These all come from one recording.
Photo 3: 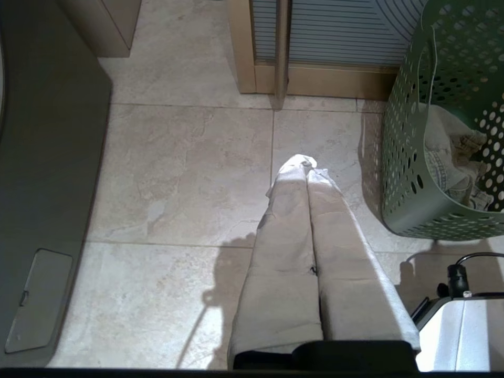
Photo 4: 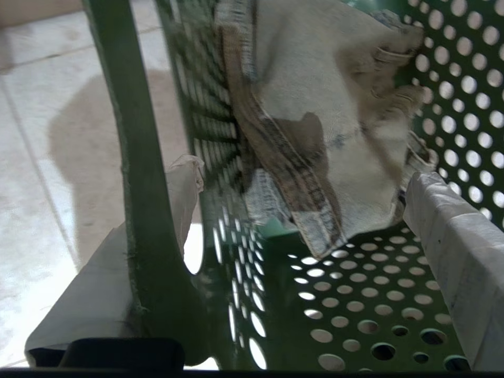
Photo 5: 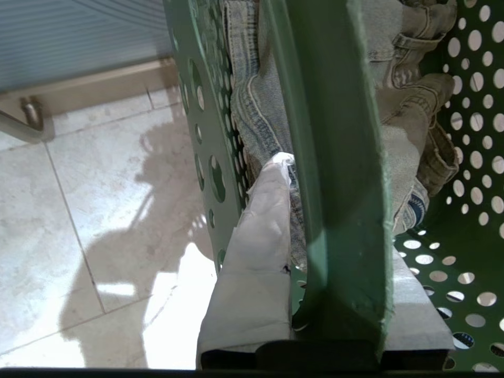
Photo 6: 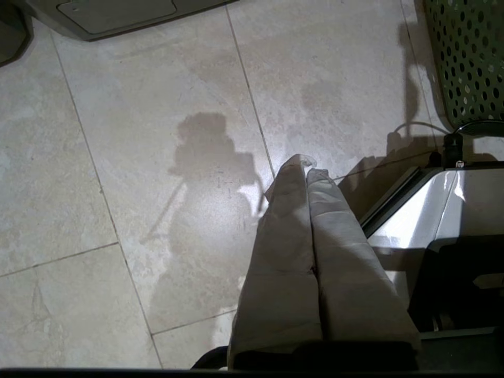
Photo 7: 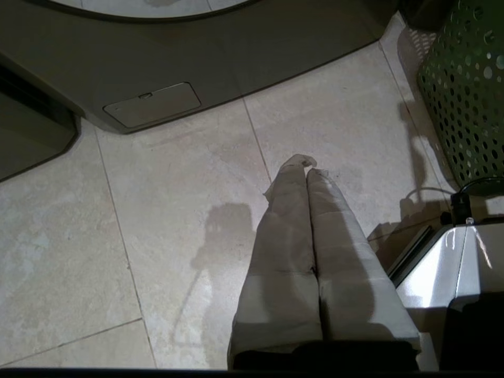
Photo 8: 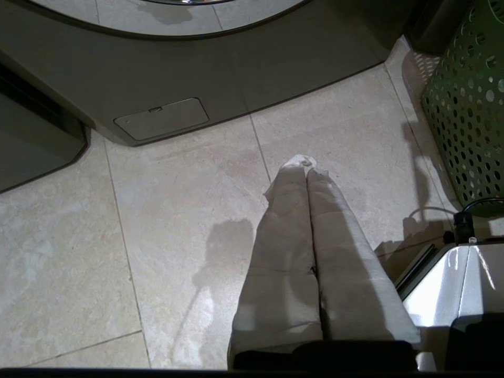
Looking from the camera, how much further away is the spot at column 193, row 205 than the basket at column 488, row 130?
I'd say 0.235 meters.
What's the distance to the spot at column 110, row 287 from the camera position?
About 0.726 meters.
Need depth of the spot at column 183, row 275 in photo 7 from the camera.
It's about 0.717 meters away.
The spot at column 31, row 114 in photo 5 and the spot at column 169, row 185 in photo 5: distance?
I'd say 0.256 meters.
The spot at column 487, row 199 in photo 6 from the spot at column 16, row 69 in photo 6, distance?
It's about 0.832 meters.
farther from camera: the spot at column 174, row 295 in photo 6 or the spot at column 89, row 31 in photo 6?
The spot at column 174, row 295 in photo 6 is further.
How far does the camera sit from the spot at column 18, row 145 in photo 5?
About 0.659 meters from the camera.
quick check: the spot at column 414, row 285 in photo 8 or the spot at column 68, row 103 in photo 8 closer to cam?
It looks like the spot at column 414, row 285 in photo 8 is nearer.
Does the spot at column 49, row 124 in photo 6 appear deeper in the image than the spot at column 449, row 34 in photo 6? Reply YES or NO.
YES
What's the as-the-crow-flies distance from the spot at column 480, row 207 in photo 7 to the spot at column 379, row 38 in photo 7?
Around 0.436 meters, point to point.
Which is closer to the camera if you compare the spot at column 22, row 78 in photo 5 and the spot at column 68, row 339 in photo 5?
Closer: the spot at column 22, row 78 in photo 5
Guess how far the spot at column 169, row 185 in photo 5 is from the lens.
It's 0.697 meters away.
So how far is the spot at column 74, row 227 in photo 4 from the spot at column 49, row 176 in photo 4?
Roughly 0.070 meters.
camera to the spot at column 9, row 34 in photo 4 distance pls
0.413 meters, roughly.
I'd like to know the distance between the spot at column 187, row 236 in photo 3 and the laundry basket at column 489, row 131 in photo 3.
The distance is about 0.680 meters.
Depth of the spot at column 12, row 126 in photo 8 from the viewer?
Close to 0.593 meters.
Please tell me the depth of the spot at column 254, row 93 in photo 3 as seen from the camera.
The camera is 0.855 meters from the spot at column 254, row 93 in photo 3.
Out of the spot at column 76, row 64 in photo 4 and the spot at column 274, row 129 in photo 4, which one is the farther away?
The spot at column 76, row 64 in photo 4, by depth.
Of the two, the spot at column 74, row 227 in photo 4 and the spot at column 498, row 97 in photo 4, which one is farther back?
That would be the spot at column 74, row 227 in photo 4.
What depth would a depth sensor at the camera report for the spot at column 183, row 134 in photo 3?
0.843 meters, roughly.
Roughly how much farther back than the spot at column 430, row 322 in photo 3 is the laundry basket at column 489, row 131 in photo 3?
The gap is 0.238 meters.
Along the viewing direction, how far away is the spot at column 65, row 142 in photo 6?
About 0.689 meters.
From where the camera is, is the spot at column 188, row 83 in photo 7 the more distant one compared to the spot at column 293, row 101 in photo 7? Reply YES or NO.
NO
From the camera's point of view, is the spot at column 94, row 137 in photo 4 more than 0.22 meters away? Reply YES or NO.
YES
